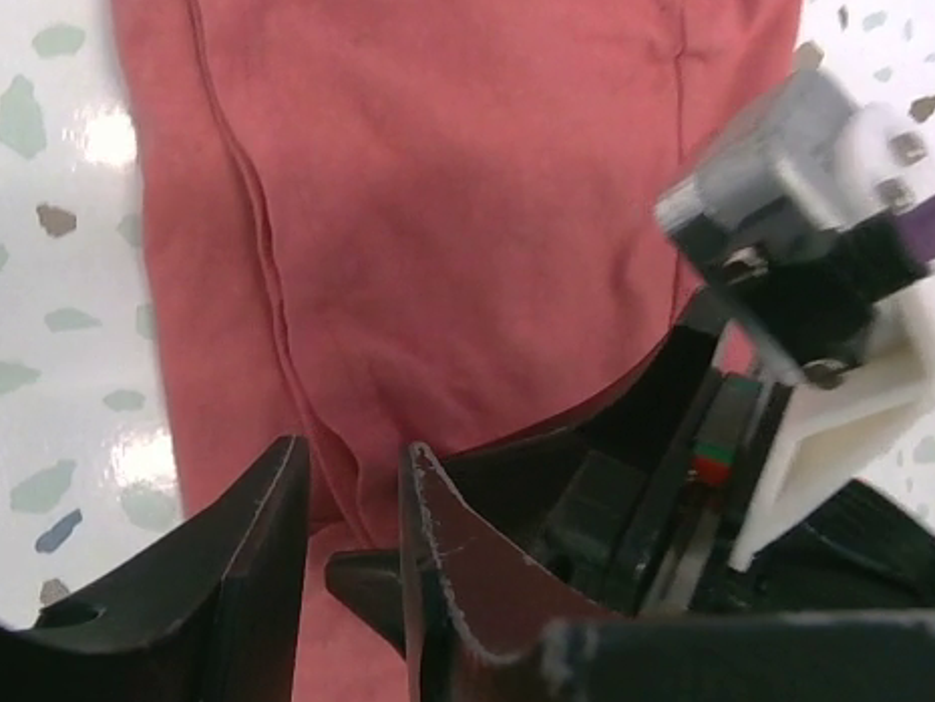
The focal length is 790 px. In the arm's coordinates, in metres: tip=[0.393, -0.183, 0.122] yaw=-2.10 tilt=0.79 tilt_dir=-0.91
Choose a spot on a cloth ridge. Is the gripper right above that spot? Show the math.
Cloth ridge: pixel (266, 270)
Spot straight below the gripper: (248, 364)
Gap right in the picture ≈ 0.005 m
Gap up in the picture ≈ 0.029 m
Picture right, in the arm's axes = (cos(yaw), sin(yaw)) = (cos(-2.10), sin(-2.10)) = (-0.505, -0.863)
Picture up, in the arm's axes = (-sin(yaw), cos(yaw)) = (0.863, -0.505)
Move = gap right · picture right + gap up · picture up = 0.005 · (-0.505, -0.863) + 0.029 · (0.863, -0.505) = (0.023, -0.019) m
Target = tip + move = (0.393, -0.183) + (0.023, -0.019) = (0.416, -0.202) m
Length of the move = √(0.023² + (-0.019)²) = 0.030 m
Lined up (within 0.02 m)? 0.030 ≥ 0.02, so no
